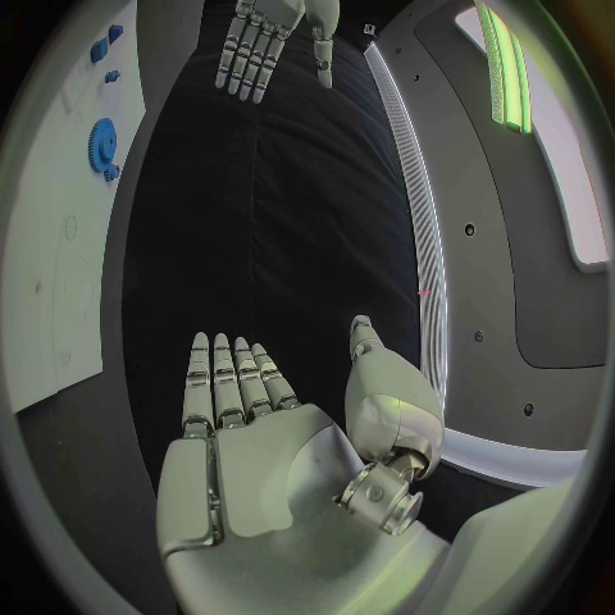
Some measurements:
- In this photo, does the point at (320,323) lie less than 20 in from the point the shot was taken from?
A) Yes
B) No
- B
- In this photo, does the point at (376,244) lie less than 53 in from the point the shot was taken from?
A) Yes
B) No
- A
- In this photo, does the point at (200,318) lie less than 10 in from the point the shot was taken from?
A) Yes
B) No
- B
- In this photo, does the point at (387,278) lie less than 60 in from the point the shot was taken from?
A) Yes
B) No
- A
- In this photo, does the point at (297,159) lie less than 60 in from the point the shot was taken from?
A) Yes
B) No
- A
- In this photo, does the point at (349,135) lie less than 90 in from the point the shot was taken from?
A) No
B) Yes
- B
